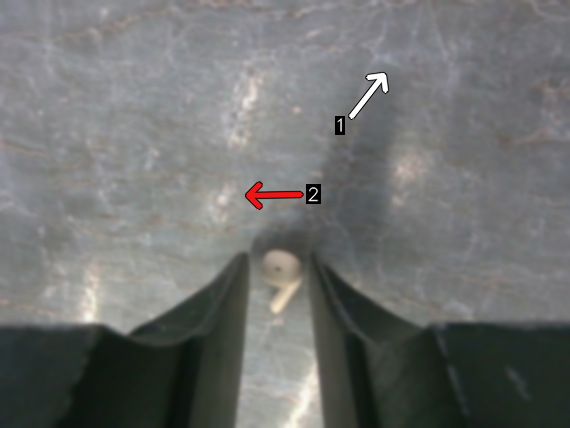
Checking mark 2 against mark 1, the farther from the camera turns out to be mark 2.
